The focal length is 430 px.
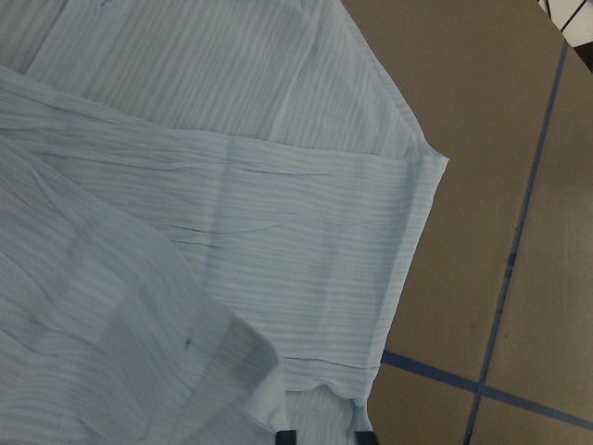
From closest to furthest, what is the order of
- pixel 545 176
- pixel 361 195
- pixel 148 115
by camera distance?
pixel 148 115 → pixel 361 195 → pixel 545 176

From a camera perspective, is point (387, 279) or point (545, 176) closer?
point (387, 279)

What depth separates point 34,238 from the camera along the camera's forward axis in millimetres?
233

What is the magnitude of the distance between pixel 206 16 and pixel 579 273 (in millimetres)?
616

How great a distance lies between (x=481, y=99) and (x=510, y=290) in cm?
22.7

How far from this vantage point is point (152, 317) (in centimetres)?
25.1

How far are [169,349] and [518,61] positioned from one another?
1.713 feet

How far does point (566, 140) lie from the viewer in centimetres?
60.0

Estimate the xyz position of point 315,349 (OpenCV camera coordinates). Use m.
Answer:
(0.015, 0.099, 0.343)

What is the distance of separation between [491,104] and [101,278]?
45.2 centimetres

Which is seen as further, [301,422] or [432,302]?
[432,302]

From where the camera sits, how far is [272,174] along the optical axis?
321 mm

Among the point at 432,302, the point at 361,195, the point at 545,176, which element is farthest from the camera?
the point at 545,176

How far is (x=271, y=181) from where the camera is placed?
0.321 metres

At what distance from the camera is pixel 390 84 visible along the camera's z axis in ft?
1.306

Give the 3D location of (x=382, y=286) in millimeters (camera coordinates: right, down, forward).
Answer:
(75, 55, 381)

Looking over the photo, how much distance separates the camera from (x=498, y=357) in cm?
50.2

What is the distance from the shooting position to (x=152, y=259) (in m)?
0.258

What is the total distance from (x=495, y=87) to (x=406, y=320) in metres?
0.294

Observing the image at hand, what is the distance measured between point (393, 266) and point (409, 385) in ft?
0.392

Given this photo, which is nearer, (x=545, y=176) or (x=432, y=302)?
(x=432, y=302)

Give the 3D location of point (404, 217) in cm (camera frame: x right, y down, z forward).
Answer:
(10.0, -0.7, 40.1)

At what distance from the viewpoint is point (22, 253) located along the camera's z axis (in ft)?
0.757
